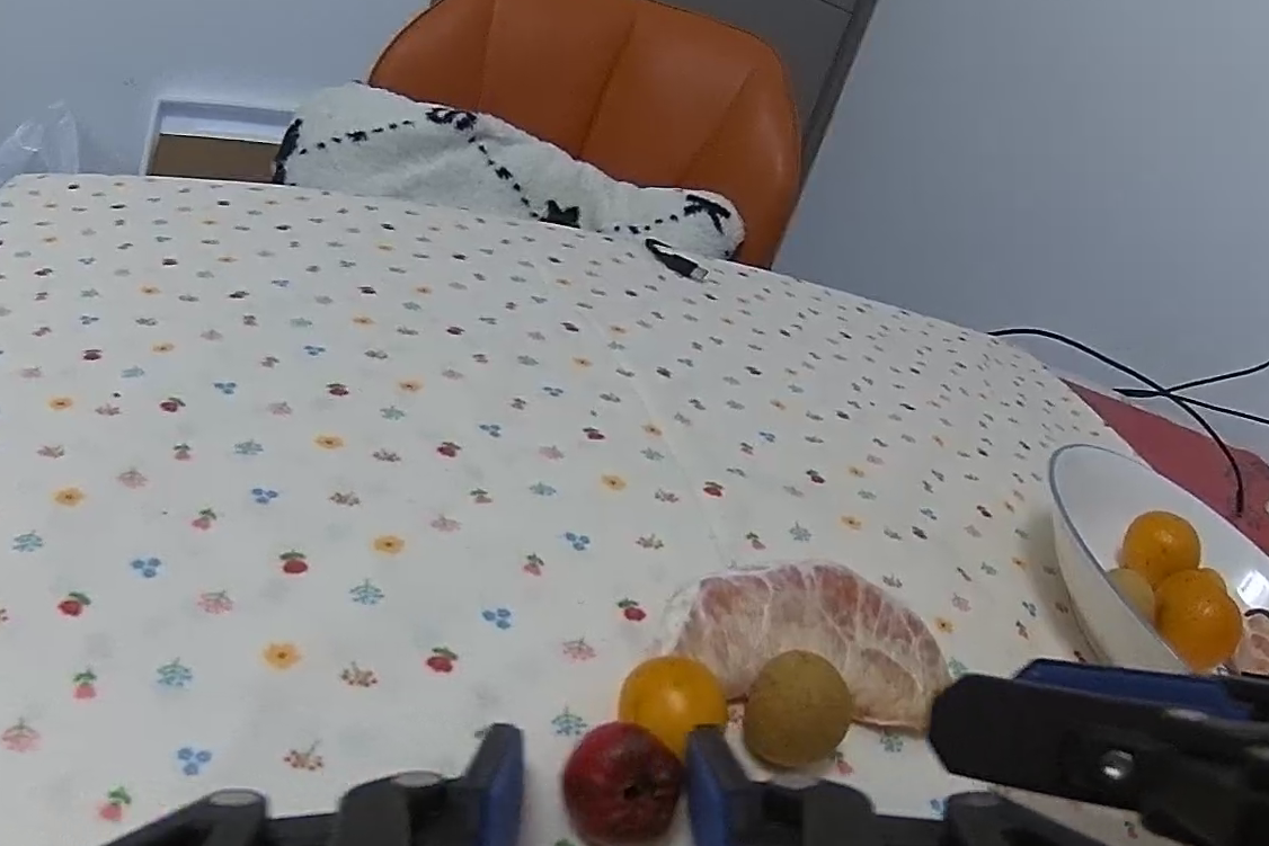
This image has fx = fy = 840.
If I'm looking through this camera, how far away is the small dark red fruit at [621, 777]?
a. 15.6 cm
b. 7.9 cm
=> a
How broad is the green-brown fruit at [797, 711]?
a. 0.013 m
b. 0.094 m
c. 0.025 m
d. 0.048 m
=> c
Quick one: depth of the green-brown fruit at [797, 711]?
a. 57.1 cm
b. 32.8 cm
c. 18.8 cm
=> c
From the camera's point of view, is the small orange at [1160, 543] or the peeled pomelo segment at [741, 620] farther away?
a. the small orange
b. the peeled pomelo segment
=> a
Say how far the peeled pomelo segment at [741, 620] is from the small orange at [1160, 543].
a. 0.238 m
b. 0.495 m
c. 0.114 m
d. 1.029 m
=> a
